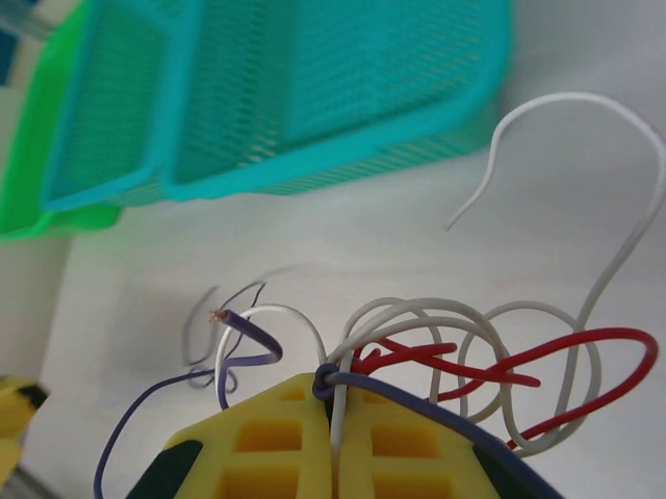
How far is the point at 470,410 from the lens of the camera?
9.50 inches

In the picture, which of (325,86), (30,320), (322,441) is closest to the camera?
(322,441)

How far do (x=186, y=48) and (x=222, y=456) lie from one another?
14.31 inches

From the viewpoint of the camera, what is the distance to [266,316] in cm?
36.2

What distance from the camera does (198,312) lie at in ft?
1.393

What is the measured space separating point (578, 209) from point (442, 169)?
91 millimetres

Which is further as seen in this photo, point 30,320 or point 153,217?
point 30,320

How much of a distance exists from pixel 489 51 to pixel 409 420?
15.8 centimetres

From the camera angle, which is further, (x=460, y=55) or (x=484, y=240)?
(x=460, y=55)

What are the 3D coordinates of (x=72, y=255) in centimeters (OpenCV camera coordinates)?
(-42.7, 0.9, 67.0)

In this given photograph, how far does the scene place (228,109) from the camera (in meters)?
0.357

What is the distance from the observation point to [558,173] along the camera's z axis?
24.1 centimetres

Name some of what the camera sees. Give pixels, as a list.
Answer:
- glossy red wire (583, 335)

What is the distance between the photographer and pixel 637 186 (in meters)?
0.215

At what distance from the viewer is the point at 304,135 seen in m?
0.380

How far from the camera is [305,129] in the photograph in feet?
1.250

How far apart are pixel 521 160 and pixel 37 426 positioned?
0.732 m

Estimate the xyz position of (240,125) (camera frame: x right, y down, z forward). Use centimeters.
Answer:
(-8.0, -11.1, 36.3)
